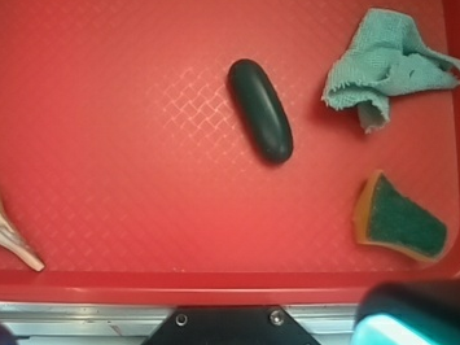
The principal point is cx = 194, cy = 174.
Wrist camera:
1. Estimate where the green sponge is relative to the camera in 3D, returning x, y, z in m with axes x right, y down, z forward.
(0.133, 0.027, 0.269)
